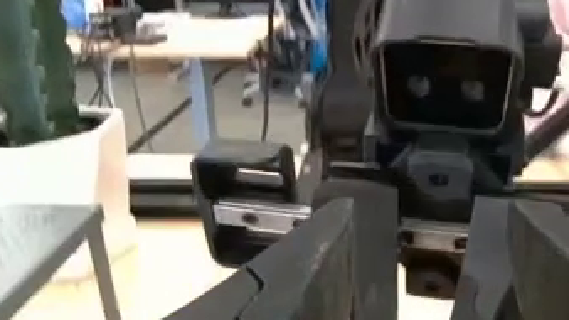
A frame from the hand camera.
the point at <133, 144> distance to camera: 120.1in.
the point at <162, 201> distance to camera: 26.8in.
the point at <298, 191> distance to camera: 8.5in.
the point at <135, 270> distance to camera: 22.9in.
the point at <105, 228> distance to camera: 23.1in.
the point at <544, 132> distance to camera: 21.7in.
